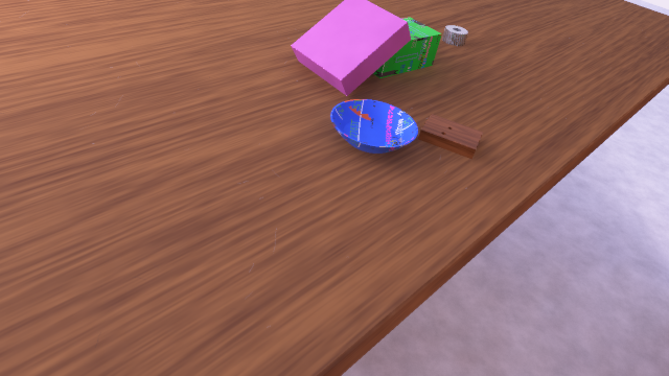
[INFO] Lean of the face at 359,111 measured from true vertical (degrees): 42 degrees
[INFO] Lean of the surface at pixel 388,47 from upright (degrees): 1 degree
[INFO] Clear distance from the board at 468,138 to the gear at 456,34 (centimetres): 26.0 centimetres
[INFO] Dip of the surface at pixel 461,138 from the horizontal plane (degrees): 2 degrees
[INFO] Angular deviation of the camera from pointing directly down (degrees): 51 degrees
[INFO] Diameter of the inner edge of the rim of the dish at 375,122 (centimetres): 8.7 centimetres
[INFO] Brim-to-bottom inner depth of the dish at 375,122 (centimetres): 1.7 centimetres
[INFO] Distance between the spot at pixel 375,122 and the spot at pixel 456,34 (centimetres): 30.4 centimetres
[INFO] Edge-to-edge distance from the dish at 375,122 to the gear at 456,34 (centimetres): 28.5 centimetres
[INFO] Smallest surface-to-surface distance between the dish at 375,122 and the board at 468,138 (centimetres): 1.1 centimetres
